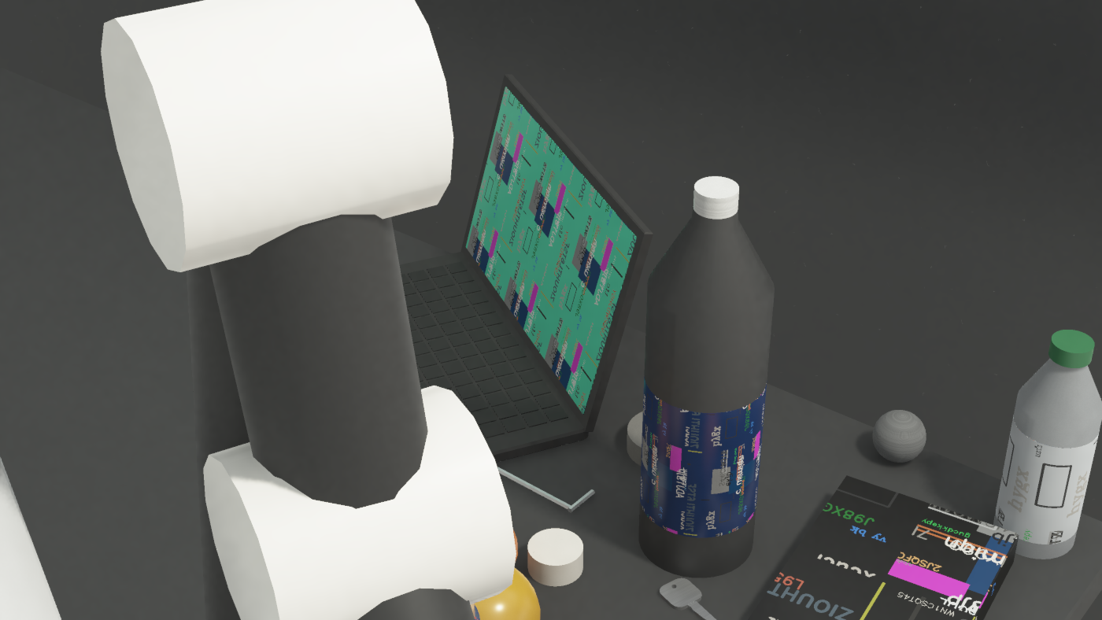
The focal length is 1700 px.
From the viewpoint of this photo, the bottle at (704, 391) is 1.18 metres away.
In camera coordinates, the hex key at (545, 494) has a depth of 1.35 metres.
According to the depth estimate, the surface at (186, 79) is 0.59 metres from the camera.
